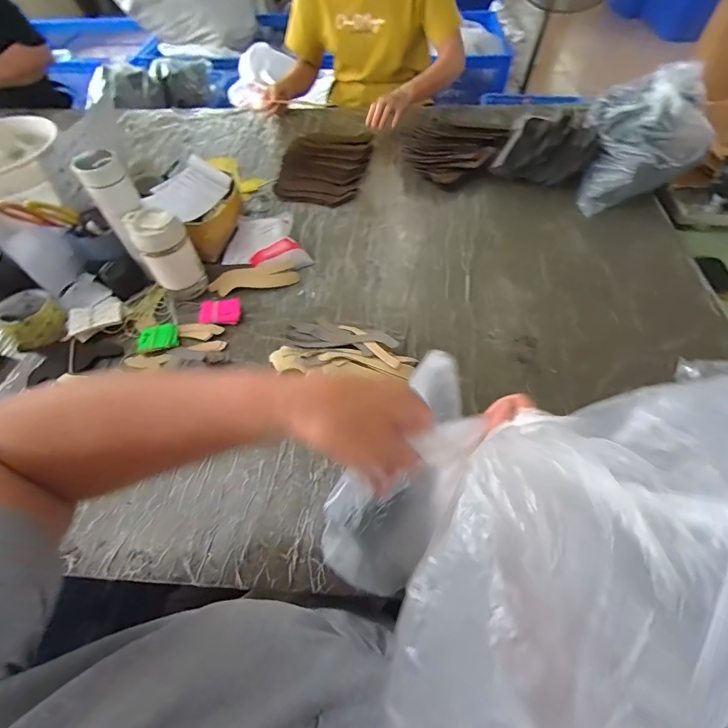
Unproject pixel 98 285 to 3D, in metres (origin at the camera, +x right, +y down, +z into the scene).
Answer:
(-0.506, -0.150, 0.714)

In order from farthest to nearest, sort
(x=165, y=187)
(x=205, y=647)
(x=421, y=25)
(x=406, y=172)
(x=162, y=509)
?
(x=421, y=25), (x=406, y=172), (x=165, y=187), (x=162, y=509), (x=205, y=647)

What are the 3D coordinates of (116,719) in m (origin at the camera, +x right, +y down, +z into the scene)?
(-0.123, 0.177, 0.187)

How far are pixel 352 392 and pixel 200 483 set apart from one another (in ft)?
1.255

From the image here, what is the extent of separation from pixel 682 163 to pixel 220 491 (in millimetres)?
1004

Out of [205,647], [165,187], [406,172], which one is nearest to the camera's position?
[205,647]

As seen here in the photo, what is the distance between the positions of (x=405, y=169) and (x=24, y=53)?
4.044 ft

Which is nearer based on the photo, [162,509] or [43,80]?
[162,509]

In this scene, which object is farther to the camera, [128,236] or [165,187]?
[165,187]

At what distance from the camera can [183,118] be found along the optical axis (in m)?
1.089

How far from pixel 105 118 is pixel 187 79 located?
3.124 feet

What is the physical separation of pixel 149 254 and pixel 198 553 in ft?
1.571

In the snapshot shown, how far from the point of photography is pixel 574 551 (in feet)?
0.568

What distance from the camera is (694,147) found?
722 millimetres

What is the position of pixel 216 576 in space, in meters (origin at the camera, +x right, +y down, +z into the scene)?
(-0.178, 0.257, 0.454)

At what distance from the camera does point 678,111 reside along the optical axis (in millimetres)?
696

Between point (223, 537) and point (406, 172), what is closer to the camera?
point (223, 537)

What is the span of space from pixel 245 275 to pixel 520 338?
1.716ft

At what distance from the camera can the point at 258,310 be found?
69.1 cm

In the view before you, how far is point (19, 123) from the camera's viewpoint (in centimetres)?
73.6

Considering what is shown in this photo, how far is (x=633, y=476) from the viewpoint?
0.209 m

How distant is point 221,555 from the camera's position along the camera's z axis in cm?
46.5

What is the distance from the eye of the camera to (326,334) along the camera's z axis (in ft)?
2.076
